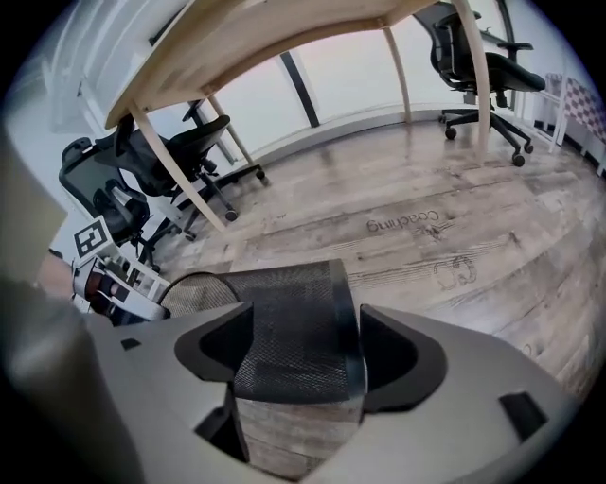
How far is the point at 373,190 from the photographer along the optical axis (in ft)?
1.46

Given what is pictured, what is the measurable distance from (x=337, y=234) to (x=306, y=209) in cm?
17.8

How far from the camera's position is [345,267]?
1.083ft

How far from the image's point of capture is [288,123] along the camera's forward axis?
3.475ft

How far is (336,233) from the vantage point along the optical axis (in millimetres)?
400

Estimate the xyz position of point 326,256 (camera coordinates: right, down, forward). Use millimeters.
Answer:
(58, 43, 369)

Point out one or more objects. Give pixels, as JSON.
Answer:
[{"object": "light wooden table", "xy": [238, 39]}]

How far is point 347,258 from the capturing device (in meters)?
0.34

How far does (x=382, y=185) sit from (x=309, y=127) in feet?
3.41

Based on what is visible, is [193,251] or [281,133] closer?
[193,251]

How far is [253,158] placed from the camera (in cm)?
109.9

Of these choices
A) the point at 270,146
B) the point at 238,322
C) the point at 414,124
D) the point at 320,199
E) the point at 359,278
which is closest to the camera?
the point at 238,322

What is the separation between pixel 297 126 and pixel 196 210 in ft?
3.54

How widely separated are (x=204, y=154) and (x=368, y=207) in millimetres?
883

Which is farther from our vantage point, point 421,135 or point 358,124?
point 358,124

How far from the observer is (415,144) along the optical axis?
522 mm

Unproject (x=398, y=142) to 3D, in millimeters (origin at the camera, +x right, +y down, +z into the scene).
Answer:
(489, -509, 580)

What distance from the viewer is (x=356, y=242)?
35.7 centimetres
